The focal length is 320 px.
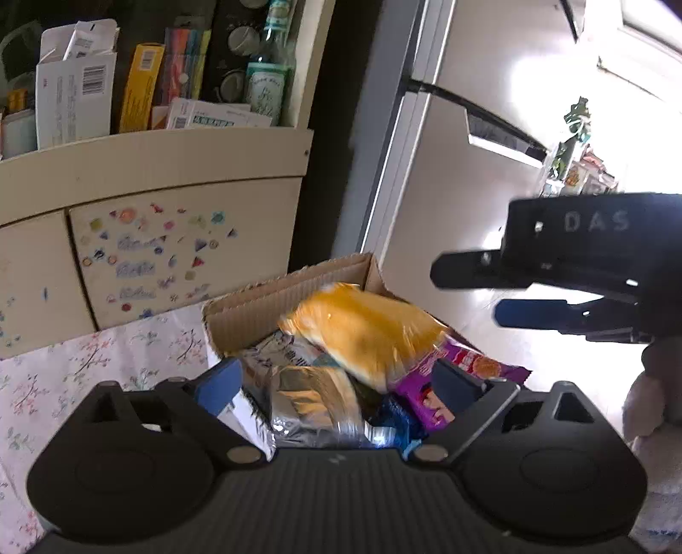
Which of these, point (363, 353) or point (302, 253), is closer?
point (363, 353)

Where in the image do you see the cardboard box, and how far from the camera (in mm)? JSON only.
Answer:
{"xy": [290, 293], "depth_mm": 284}

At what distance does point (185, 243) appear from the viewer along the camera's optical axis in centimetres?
31.4

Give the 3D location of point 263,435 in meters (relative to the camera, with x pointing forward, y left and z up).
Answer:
(0.196, 0.050, -0.102)

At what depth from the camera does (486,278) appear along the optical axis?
115 millimetres

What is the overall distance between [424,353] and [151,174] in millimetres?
286

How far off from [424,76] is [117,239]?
14.08 inches

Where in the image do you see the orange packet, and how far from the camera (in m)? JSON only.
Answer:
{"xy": [362, 328], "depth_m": 0.240}

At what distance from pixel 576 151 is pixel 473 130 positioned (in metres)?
3.327

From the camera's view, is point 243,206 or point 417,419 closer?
point 417,419

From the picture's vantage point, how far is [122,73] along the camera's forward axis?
0.640ft

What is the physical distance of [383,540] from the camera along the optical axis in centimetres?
3.7

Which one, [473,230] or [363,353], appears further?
[473,230]

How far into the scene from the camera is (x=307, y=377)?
0.215 m

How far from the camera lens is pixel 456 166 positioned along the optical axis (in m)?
0.370

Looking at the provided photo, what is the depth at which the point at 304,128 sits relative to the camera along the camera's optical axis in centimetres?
34.3

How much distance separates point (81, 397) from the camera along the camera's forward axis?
21.4 cm

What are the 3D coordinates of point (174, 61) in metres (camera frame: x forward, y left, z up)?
(0.248, 0.178, 0.245)

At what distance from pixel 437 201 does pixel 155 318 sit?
14.90 inches
